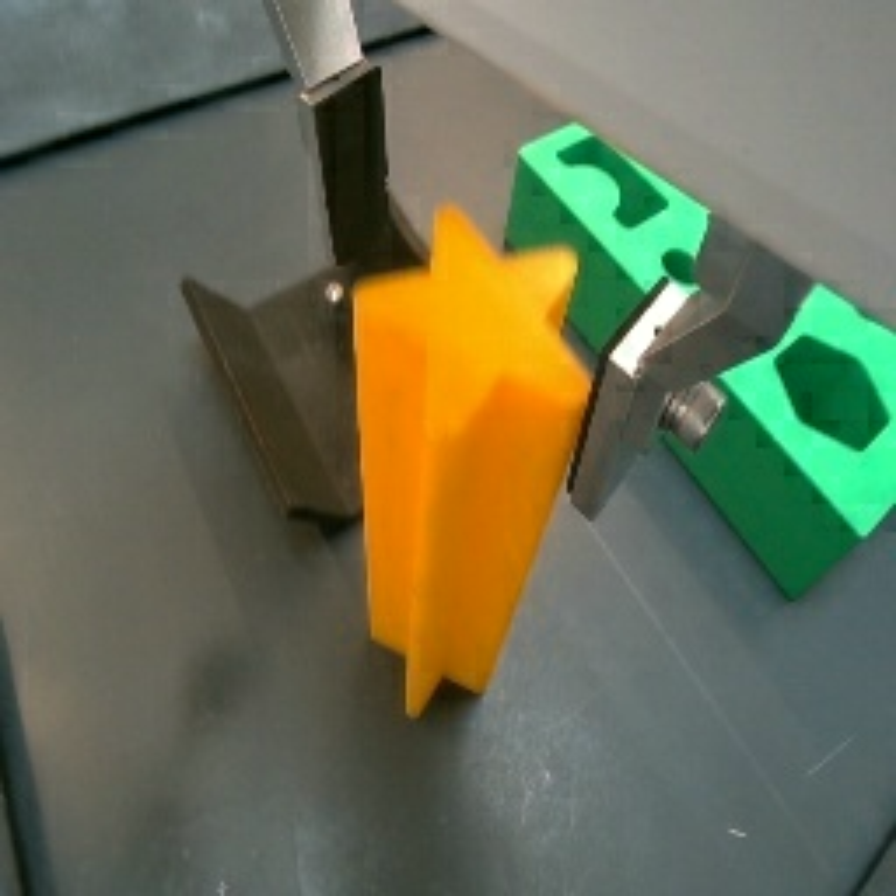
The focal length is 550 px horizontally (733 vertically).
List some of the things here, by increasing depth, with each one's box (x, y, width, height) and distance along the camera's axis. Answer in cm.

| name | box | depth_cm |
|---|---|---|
| green block with holes | [508, 126, 388, 472] | 23.4 |
| black metal bracket | [182, 63, 245, 462] | 29.2 |

